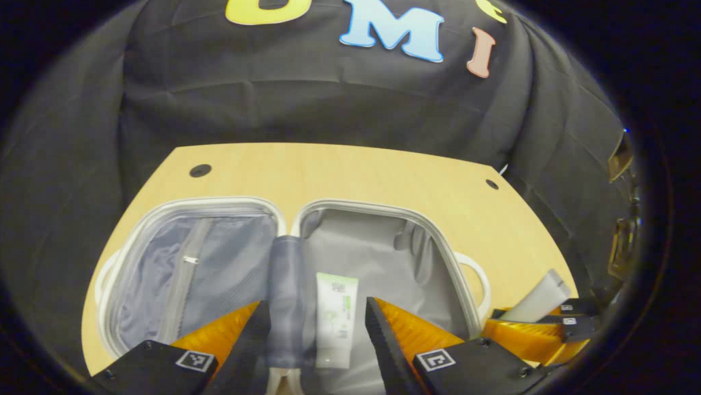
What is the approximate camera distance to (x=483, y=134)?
90.9cm

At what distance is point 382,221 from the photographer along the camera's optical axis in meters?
0.35

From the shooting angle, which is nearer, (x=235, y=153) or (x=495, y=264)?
(x=495, y=264)

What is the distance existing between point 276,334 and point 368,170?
0.50m

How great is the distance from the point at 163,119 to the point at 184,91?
18.1cm

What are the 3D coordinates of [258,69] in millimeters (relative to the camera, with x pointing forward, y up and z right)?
(614, 547, -309)

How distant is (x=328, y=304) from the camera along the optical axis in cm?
25.5

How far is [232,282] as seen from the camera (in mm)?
214

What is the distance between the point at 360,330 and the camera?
0.777 feet

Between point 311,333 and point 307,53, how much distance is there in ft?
2.89

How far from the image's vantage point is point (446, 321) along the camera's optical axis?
23.1 centimetres

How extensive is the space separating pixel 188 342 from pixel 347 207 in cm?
29.0

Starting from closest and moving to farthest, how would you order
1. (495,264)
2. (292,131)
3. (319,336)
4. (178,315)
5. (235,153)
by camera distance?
(178,315)
(319,336)
(495,264)
(235,153)
(292,131)

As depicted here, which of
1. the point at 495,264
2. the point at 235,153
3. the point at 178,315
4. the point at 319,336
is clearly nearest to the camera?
the point at 178,315

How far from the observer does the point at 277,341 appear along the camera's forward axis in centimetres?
15.4

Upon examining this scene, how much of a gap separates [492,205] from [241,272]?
699mm

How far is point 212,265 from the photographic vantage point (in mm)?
223

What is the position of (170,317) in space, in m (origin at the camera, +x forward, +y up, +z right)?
(0.146, -0.155, -0.200)

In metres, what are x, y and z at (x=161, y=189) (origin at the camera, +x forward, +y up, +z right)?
(0.371, 0.034, -0.444)

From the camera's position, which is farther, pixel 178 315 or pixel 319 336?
pixel 319 336

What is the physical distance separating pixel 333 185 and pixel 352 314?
0.33 m

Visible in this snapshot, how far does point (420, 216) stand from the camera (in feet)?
1.12

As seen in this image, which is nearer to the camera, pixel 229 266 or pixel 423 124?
pixel 229 266
